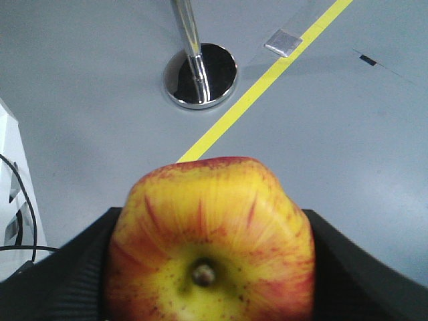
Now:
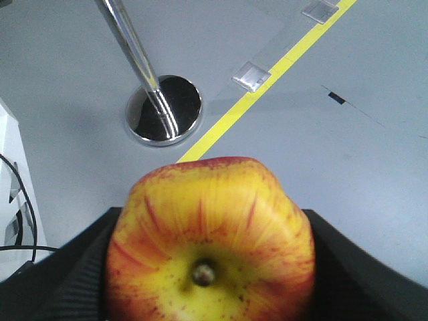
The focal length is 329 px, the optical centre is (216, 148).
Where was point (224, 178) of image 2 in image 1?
moved
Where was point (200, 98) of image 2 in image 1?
[235, 64]
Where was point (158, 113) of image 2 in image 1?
[195, 78]
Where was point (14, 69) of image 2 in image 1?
[47, 42]
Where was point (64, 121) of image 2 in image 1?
[101, 89]
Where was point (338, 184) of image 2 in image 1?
[374, 138]
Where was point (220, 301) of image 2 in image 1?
moved
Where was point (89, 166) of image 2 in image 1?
[129, 130]
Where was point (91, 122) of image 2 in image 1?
[128, 89]
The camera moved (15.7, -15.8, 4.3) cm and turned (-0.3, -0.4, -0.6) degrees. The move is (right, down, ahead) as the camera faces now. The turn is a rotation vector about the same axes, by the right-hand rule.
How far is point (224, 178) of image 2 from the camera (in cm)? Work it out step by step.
Same point in image 1: it moved, so can't triangulate
Depth ≈ 9.6 cm
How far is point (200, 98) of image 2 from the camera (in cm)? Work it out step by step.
Same point in image 1: (235, 64)
Lens distortion: small
With the camera's turn undone = (235, 64) rotated by (0.3, 0.4, 0.6) degrees = (238, 62)
Parallax in x = 238 − 200 = 38 px
Pixels from centre = 238 − 216 = 22 px
Depth = (focal length × move right − pixels from centre × move ahead) ÷ parallax = (329 × 15.7 − 22 × 4.3) ÷ 38 = (5165.3 − 94.6) ÷ 38 = 5070.7 ÷ 38 = 133.4 cm
